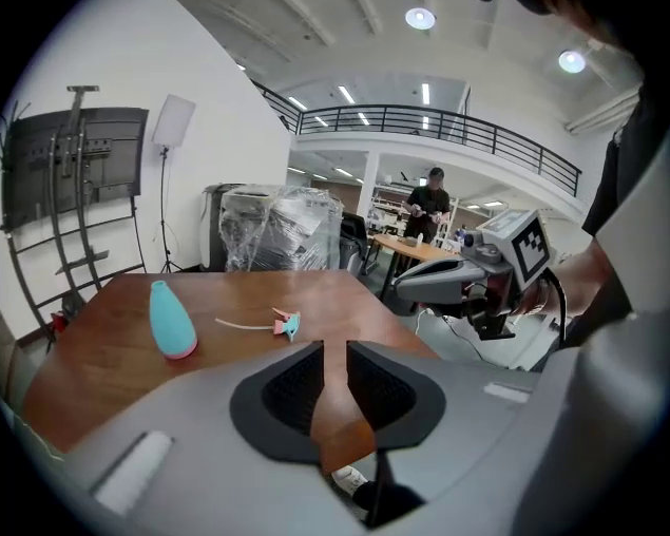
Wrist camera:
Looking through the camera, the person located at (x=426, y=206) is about 1.869 m away.
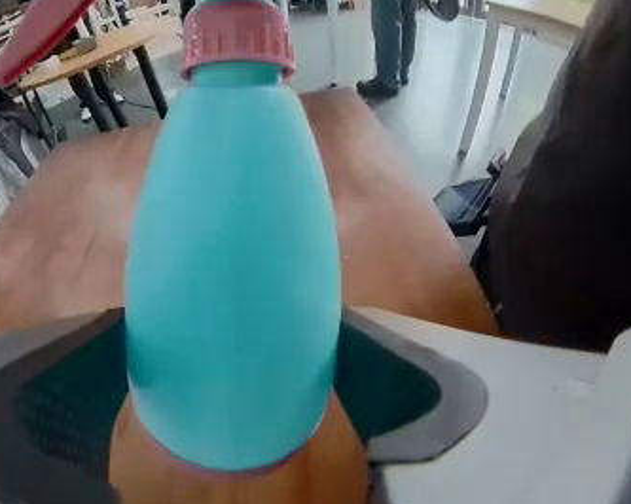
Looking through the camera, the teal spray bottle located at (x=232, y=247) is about 0.059 m away.
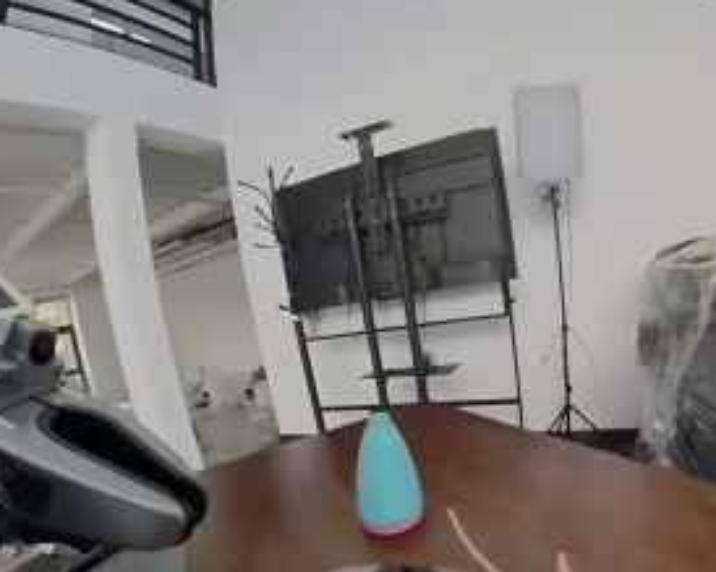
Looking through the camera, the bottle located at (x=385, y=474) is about 0.420 m away.
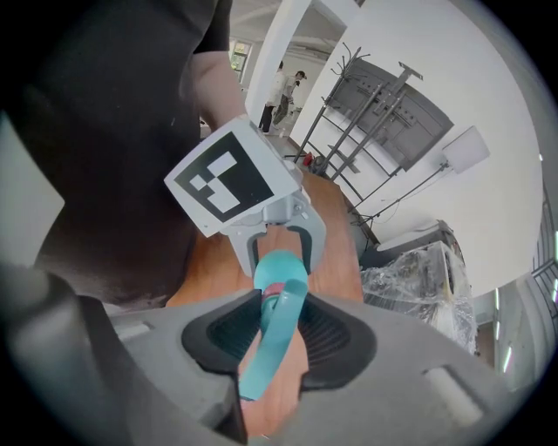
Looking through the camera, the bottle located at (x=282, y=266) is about 0.156 m away.
